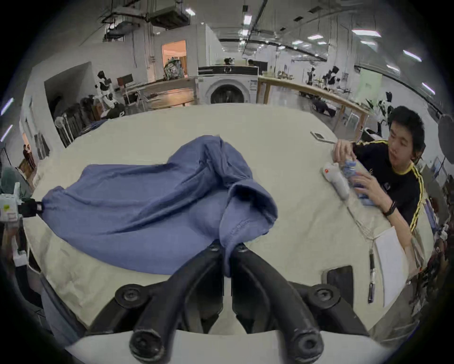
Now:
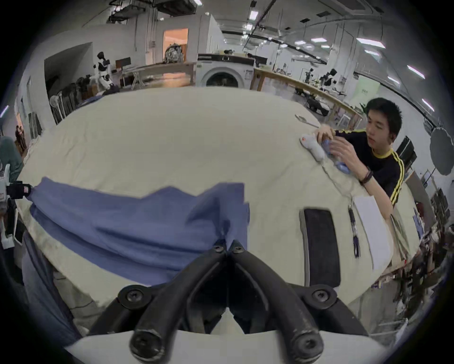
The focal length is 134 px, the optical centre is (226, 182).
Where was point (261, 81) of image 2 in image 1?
[267, 91]
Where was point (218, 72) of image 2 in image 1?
[221, 85]
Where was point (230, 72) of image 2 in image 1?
[234, 83]
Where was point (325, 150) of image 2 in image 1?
[349, 181]
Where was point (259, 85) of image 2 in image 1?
[265, 95]
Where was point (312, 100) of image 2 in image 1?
[318, 101]
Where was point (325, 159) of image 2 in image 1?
[349, 195]
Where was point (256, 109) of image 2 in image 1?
[270, 132]
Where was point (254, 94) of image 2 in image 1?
[265, 109]
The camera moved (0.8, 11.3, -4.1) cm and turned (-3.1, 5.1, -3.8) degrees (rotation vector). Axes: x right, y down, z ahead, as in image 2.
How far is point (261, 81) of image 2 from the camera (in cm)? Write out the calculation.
In image 1: (267, 91)
Lens distortion: too large to triangulate
Estimated depth ≈ 117.1 cm
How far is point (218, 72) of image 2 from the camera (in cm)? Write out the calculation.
In image 1: (221, 85)
Lens distortion: too large to triangulate
Estimated depth ≈ 107.3 cm
